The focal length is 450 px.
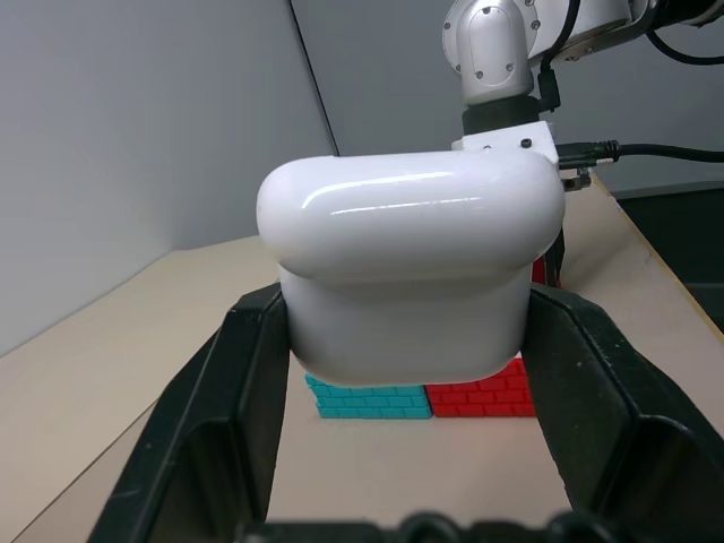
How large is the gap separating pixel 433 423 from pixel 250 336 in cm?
18.5

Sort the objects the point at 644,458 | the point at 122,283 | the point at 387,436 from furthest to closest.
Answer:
the point at 122,283, the point at 387,436, the point at 644,458

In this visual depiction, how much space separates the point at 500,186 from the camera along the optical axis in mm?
69

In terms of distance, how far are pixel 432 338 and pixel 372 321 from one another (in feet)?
0.04

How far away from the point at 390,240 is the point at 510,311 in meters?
0.03

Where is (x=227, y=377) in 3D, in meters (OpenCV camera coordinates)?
(-0.020, 0.015, 0.066)

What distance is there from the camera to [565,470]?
7.4 cm

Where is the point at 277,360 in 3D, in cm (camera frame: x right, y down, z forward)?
(-1.6, 1.6, 8.5)

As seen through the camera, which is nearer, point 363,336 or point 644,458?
point 644,458

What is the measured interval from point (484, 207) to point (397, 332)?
3.0 cm

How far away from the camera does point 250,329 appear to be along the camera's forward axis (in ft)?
0.24

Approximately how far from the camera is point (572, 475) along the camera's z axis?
0.234 ft

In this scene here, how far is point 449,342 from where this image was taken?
0.284 feet

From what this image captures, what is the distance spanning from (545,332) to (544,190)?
0.03 metres

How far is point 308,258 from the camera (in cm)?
7.1

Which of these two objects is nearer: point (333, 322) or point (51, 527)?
point (333, 322)

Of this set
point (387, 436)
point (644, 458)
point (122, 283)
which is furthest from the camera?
point (122, 283)

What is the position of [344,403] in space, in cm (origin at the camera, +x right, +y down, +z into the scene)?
(-1.1, 7.5, 25.8)

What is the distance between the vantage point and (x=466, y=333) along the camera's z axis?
0.09 m

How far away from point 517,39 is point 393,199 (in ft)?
0.84

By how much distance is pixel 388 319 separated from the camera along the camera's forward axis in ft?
0.28

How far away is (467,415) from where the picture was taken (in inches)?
9.15

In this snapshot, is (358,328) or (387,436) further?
(387,436)
